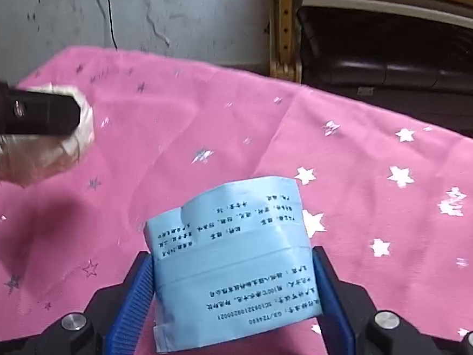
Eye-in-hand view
width (the light blue printed packet at 237,234) (millimeters) = 52
estimated depth of the cloth at 443,267 (millimeters) = 134
3D dist the cloth at 443,267 to the light blue printed packet at 237,234 (millimeters) = 112
the light blue printed packet at 237,234 depth estimate (millimeters) = 101
